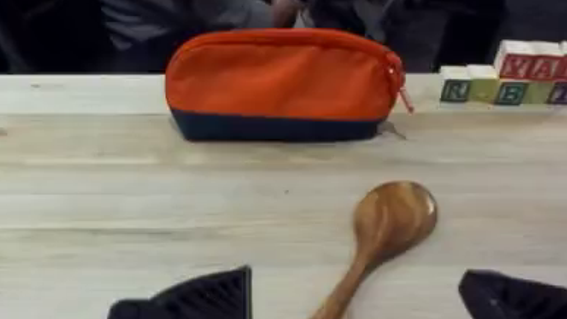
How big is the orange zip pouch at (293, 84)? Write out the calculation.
Real size: about 23.9 cm
Opposite edges: (164, 84), (405, 84)
Apparent size = 405 - 164 = 241 px
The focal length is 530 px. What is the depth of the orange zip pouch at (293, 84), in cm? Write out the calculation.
Depth = focal length * real size / apparent size = 530 * 23.9 / 241 = 52.6 cm
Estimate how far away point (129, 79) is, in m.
0.65
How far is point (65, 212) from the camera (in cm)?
48.2
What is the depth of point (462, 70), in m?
0.60
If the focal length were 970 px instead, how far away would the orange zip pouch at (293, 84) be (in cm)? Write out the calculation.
Depth = focal length * real size / apparent size = 970 * 23.9 / 241 = 96.2 cm
